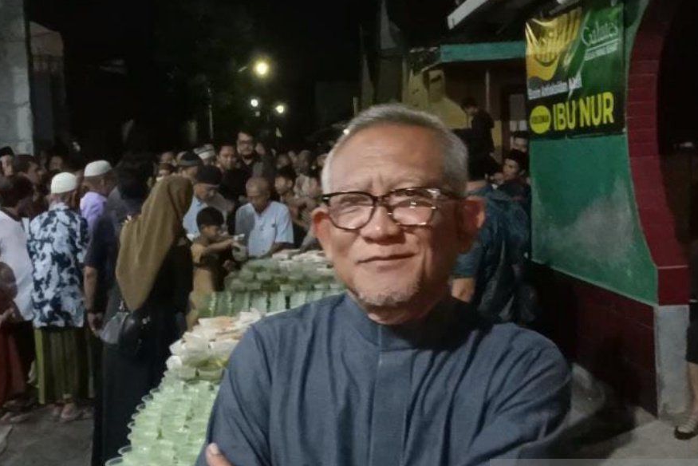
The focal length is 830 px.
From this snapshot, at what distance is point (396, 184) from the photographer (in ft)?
4.53

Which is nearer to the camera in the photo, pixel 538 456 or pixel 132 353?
pixel 538 456

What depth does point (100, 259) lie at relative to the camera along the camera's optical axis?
4681 mm

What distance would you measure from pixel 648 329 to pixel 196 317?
251cm

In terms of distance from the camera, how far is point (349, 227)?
1398 millimetres

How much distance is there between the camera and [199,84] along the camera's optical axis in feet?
50.0

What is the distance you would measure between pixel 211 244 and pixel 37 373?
1.61 meters

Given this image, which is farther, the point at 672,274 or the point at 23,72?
the point at 23,72

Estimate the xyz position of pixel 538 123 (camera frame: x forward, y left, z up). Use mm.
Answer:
(6082, -1390, 807)

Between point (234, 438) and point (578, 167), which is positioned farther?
point (578, 167)

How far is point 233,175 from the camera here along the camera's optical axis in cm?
800

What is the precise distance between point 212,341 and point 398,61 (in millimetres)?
10938

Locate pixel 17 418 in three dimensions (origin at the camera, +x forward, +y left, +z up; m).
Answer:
(5.53, 2.21, -1.24)

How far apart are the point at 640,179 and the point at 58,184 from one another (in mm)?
3545

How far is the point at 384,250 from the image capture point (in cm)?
137

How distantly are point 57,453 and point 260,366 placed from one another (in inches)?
156

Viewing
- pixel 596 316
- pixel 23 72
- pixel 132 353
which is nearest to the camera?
pixel 132 353

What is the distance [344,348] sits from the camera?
58.3 inches

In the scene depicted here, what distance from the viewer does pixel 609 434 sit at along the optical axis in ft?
15.1

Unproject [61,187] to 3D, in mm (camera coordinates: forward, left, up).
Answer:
(5294, 1843, 289)

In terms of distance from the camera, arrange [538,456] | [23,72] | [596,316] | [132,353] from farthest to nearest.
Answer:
[23,72] → [596,316] → [132,353] → [538,456]

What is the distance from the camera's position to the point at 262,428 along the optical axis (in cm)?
147

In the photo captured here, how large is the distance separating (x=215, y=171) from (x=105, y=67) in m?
10.1
